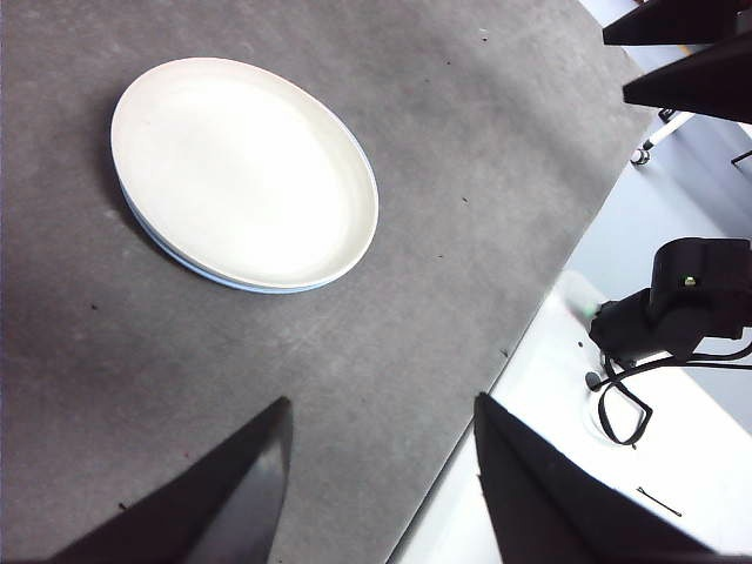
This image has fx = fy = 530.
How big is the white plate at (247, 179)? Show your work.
Real size ≈ 20.0 cm
Edges: (116, 113), (370, 240)
Apparent size = √((370 − 116)² + (240 − 113)²) = 284 px
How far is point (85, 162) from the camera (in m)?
0.373
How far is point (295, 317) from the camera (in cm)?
40.1
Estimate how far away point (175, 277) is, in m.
0.369
